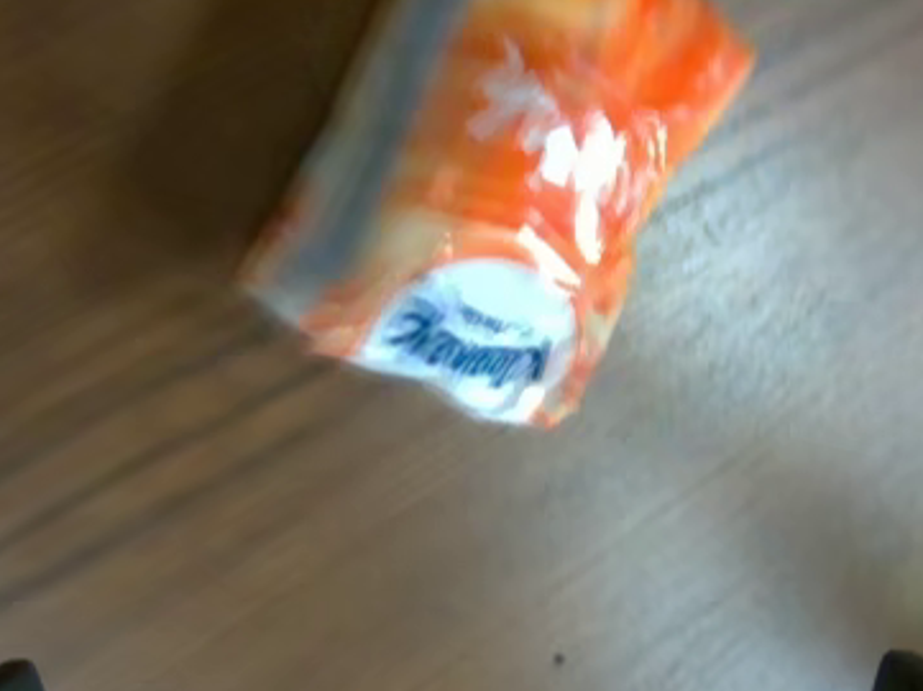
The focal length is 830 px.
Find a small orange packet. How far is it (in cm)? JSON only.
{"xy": [556, 62], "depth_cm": 11.2}
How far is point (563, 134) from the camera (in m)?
0.115
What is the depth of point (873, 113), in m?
0.188
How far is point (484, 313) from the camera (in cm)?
12.0
